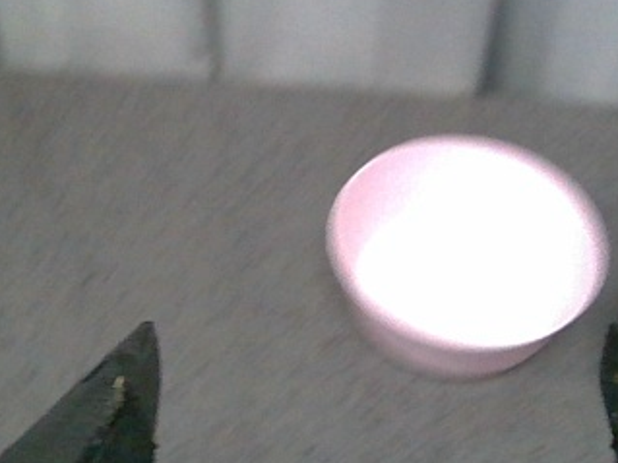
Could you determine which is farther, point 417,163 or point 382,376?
point 417,163

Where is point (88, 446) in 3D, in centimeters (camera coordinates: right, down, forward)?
(-2.2, 2.1, 7.8)

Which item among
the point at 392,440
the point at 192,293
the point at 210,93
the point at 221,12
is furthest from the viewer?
the point at 210,93

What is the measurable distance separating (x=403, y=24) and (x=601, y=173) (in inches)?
5.74

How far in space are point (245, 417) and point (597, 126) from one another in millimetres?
290

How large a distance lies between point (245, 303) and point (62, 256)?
10.4 cm

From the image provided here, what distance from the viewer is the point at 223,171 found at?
17.84 inches

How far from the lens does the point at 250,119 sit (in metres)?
0.485

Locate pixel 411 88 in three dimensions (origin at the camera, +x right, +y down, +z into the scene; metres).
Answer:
(0.066, -0.092, 0.489)

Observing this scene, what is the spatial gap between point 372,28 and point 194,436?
0.832 feet

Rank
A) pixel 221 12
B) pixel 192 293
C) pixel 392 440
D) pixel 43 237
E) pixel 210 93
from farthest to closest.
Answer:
pixel 210 93 > pixel 221 12 > pixel 43 237 > pixel 192 293 > pixel 392 440

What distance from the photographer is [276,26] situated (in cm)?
46.9

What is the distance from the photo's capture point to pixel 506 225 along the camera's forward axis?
0.396 metres

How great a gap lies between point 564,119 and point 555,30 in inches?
2.27

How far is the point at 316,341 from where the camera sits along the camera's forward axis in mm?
374

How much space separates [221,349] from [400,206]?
0.117m

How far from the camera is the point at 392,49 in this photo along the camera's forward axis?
1.522 feet

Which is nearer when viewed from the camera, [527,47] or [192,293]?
[192,293]

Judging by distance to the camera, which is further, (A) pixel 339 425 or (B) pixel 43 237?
(B) pixel 43 237

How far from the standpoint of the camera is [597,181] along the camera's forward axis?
44.9 cm

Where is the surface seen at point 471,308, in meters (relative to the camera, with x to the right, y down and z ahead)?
(0.080, 0.038, 0.386)

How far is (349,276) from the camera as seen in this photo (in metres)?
0.349

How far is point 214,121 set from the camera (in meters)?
0.484
